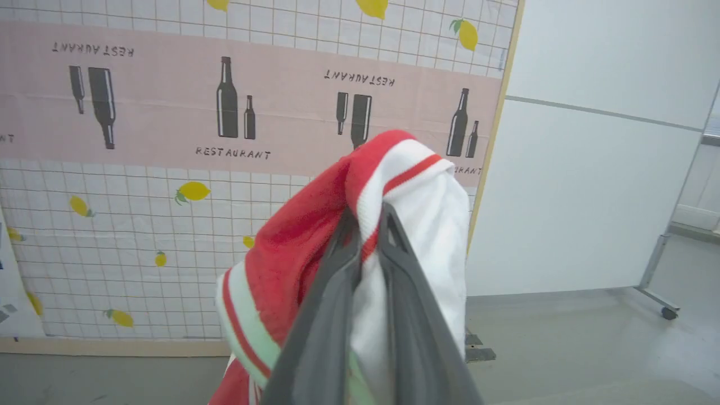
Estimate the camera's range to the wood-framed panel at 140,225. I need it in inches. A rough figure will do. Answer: It's about 27 in away.
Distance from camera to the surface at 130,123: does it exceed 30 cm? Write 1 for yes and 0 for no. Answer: 1
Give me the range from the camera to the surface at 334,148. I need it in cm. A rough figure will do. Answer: Approximately 72 cm.
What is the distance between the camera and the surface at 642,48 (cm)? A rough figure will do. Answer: The surface at 642,48 sits about 99 cm away.
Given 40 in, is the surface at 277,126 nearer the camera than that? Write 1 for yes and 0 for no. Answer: 1
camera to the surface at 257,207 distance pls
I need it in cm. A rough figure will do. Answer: Estimated at 73 cm.
